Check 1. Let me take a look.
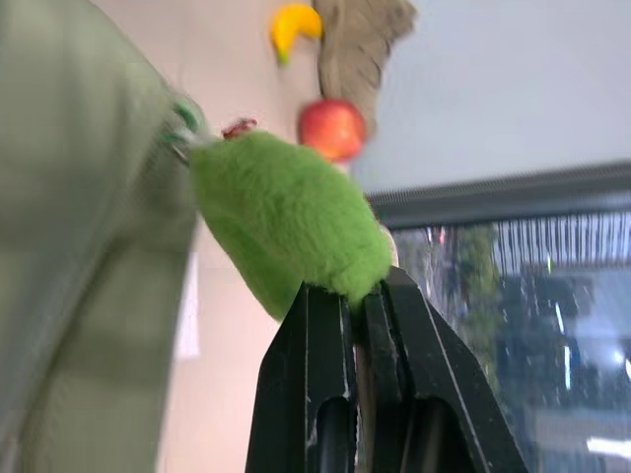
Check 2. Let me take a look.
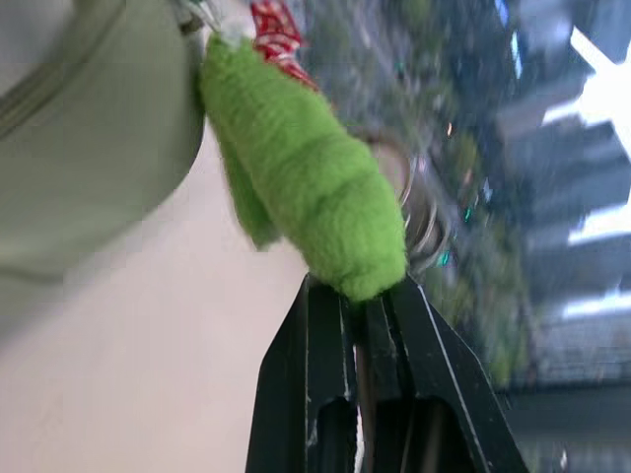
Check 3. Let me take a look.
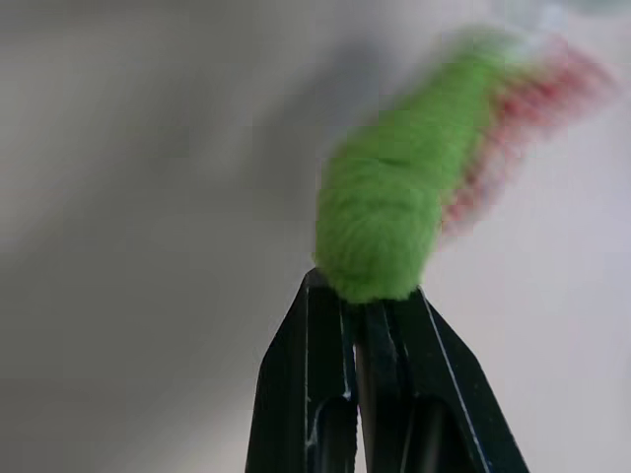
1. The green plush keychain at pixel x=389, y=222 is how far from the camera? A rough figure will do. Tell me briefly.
Roughly 67 mm.
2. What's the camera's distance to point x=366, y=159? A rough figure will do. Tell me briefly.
74 mm, roughly.
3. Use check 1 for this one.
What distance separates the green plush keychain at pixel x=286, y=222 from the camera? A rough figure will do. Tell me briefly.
It's about 77 mm away.
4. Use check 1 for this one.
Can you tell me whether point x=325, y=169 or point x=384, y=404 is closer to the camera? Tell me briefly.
Point x=384, y=404 is nearer the lens.
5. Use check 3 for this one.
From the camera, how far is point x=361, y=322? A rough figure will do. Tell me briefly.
68 mm.
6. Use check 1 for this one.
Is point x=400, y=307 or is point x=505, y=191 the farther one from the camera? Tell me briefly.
I think point x=505, y=191.
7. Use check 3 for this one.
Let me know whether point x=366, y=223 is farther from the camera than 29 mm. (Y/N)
Y
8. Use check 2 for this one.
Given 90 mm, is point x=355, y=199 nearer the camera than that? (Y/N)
Y
